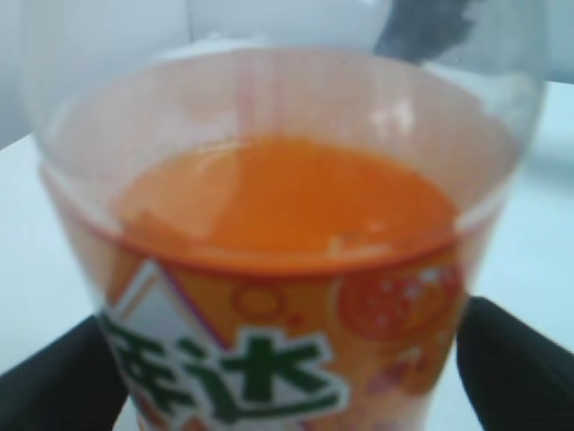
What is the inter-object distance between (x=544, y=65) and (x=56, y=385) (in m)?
0.536

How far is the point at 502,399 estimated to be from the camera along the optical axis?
0.321 ft

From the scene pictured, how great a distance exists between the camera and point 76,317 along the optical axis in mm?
212

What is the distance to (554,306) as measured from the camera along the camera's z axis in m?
0.220

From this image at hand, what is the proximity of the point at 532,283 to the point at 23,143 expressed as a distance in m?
0.358

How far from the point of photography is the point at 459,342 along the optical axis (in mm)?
119

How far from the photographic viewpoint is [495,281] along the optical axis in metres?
0.233

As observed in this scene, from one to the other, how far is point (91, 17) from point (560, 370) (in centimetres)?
53.5

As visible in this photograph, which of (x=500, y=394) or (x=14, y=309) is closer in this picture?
(x=500, y=394)

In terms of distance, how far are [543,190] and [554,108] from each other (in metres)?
0.143

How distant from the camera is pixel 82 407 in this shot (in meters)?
0.092

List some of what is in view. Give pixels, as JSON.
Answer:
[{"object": "bottle", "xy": [287, 270]}]

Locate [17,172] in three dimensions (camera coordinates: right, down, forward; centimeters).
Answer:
(-18.7, -1.9, 30.8)

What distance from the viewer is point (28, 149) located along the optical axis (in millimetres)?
334

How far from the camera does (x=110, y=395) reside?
104 millimetres

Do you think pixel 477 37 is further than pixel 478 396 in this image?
Yes

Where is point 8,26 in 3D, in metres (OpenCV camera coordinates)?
(-0.256, -0.160, 0.409)

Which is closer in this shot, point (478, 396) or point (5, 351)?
point (478, 396)
